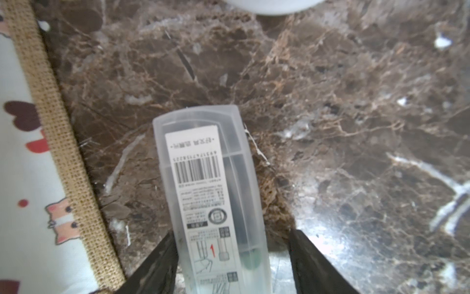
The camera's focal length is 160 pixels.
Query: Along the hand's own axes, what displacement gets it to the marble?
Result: Right: 5.4 cm / up: 8.0 cm / forward: 2.9 cm
